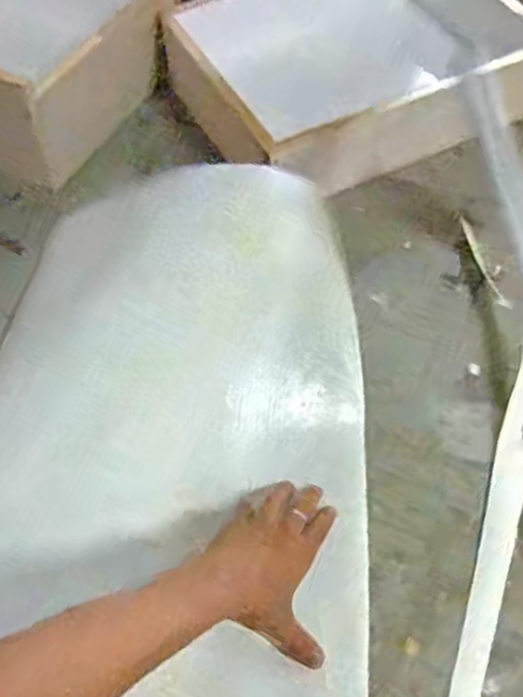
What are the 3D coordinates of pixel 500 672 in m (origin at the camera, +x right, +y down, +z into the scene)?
(0.210, 0.285, 0.628)

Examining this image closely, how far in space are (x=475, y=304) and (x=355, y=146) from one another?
242 millimetres

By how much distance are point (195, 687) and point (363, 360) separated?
36.6 centimetres

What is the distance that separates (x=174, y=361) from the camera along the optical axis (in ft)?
2.475

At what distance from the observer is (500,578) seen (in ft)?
2.167

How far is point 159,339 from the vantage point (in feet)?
2.481

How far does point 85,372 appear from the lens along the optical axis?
739 mm

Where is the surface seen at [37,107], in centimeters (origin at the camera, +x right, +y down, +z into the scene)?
(-26.7, -28.7, 85.0)

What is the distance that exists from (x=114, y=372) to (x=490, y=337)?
0.417m

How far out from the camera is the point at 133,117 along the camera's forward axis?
1.015 metres

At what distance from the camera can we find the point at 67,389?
28.82 inches

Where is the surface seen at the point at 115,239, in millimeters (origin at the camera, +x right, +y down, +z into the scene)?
(-159, -119, 776)

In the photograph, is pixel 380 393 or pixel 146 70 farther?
pixel 146 70

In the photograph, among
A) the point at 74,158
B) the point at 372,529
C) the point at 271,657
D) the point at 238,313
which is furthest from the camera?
the point at 74,158

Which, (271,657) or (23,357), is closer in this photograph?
(271,657)

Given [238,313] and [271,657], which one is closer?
[271,657]

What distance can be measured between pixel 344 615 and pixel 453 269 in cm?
43.0

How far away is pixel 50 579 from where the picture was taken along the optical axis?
26.44 inches

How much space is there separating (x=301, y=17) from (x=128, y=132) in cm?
34.3

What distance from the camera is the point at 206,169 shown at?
0.786 m

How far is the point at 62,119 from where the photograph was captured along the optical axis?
87.8 centimetres

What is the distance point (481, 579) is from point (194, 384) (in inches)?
13.23

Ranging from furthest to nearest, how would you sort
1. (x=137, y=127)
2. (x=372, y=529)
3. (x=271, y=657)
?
1. (x=137, y=127)
2. (x=372, y=529)
3. (x=271, y=657)
